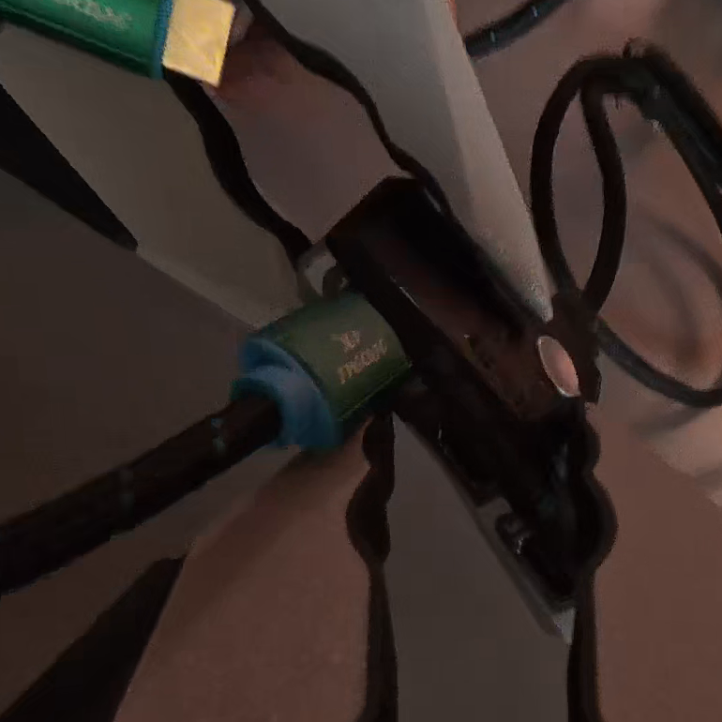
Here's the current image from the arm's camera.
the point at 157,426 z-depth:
217 millimeters.
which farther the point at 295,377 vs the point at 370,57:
The point at 370,57.
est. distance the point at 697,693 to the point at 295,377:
67 millimeters.
